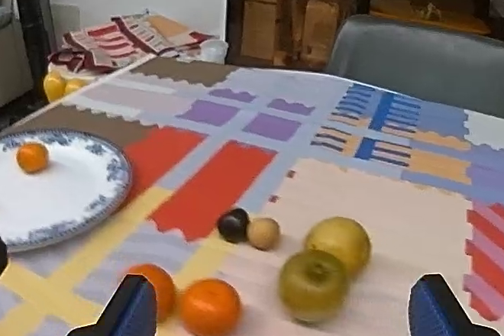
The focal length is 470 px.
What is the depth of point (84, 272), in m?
0.34
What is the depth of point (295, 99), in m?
0.67
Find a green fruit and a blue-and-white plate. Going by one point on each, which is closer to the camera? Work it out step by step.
Green fruit: pixel (311, 275), depth ~ 29.8 cm
Blue-and-white plate: pixel (48, 206), depth ~ 39.8 cm
Comparison: 29.8 < 39.8
Closer to the camera: green fruit
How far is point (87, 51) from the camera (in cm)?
142.7
